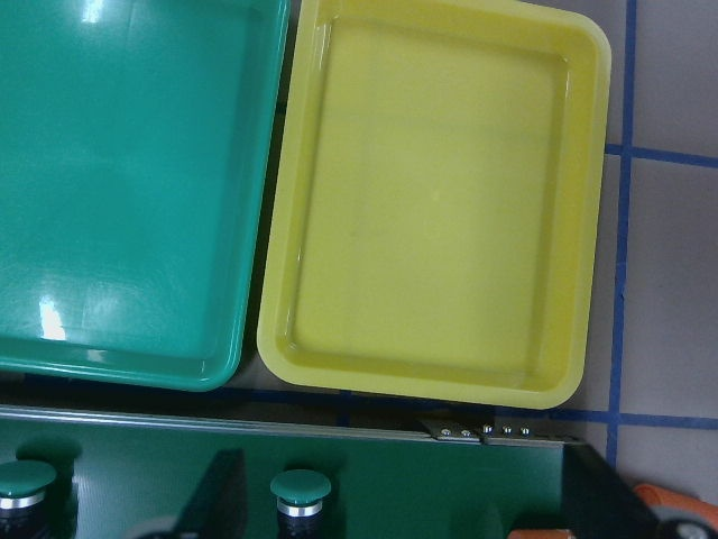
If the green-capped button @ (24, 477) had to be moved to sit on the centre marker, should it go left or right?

right

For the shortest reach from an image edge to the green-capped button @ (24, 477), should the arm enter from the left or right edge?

left

